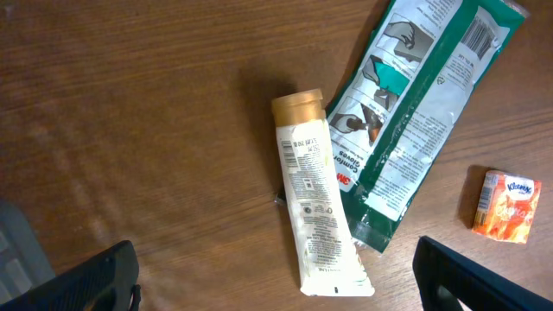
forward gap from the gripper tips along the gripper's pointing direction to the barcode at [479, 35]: 9.9 in
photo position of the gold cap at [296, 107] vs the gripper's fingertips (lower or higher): higher
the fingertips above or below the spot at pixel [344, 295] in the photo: above
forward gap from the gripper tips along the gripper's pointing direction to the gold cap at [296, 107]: 6.4 in
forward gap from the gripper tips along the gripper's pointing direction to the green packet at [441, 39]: 9.5 in
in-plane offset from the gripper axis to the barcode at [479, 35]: 8.4 in right and 2.3 in up
